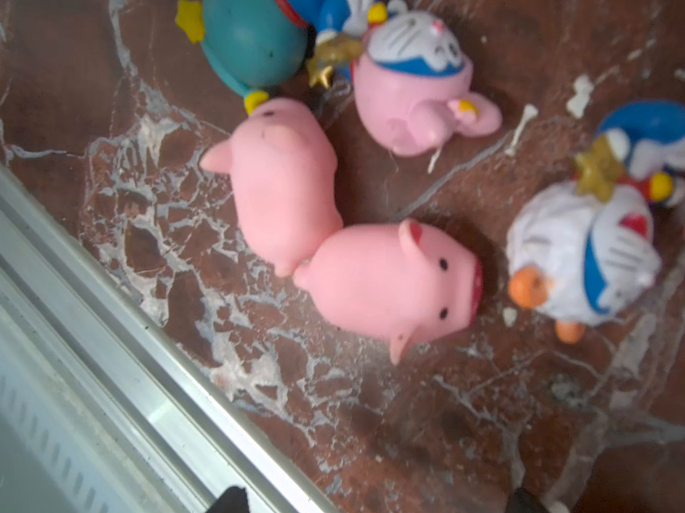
**Question:** If a zoomed-in crop is centered on the pink-hooded figurine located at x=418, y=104 and I want it on the pink pig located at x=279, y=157 instead, which way do I slide the crop, right or left?
**Answer:** left

**Question:** If you cut out the pink pig and the pink-hooded figurine and pasted them in a row reversing their left-to-right order, which would be leftmost, the pink-hooded figurine or the pink pig?
**Answer:** the pink-hooded figurine

